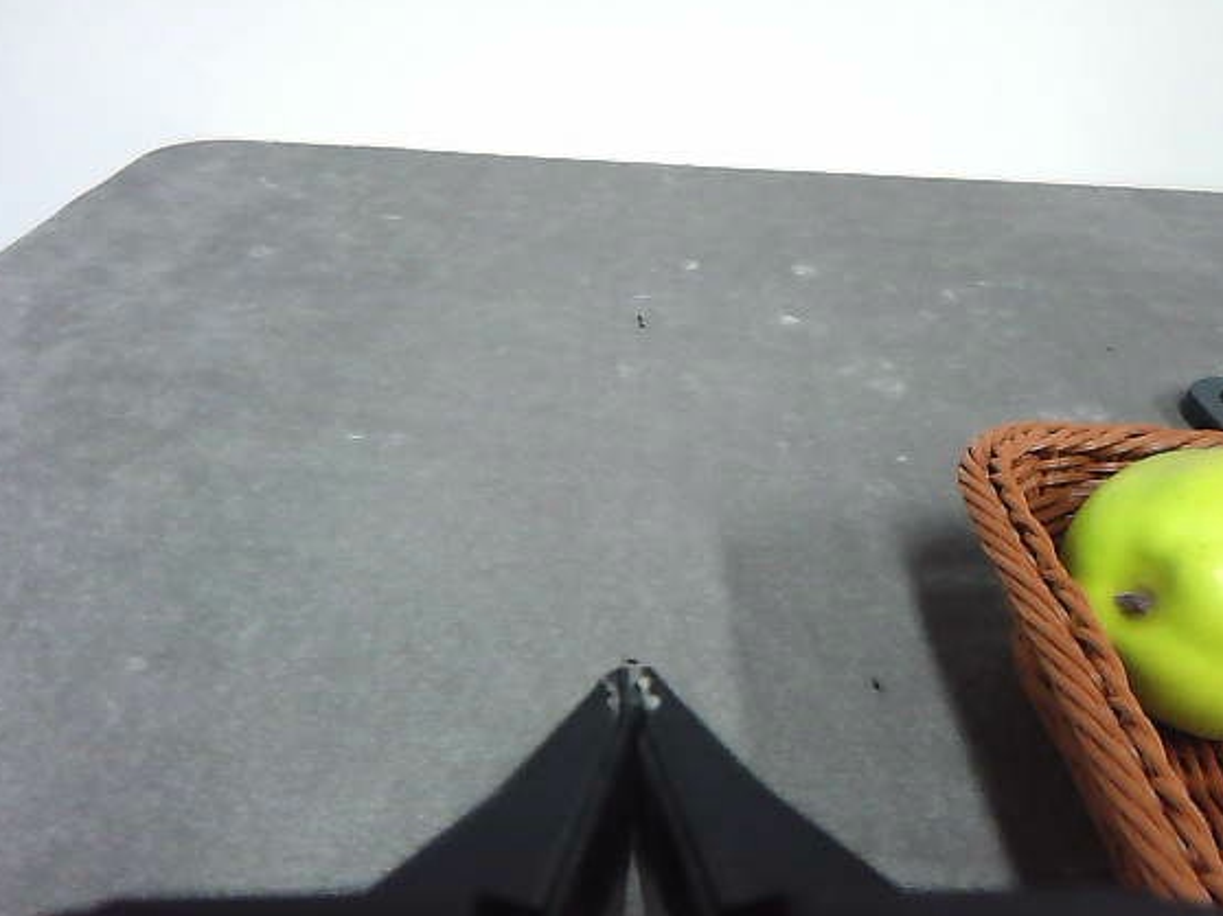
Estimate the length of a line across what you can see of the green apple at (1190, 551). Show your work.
True span ≈ 7.0 cm
Endpoints: (1190, 450), (1190, 733)
Apparent span = 733 − 450 = 283 px
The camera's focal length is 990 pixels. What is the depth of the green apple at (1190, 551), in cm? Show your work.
Depth = focal length × true span ÷ apparent span = 990 × 7.0 ÷ 283 = 24.5 cm
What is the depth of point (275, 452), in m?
0.383
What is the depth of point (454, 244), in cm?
57.3
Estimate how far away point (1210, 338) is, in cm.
51.8
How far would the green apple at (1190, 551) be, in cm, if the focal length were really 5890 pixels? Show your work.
Depth = focal length × true span ÷ apparent span = 5890 × 7.0 ÷ 283 = 145.7 cm
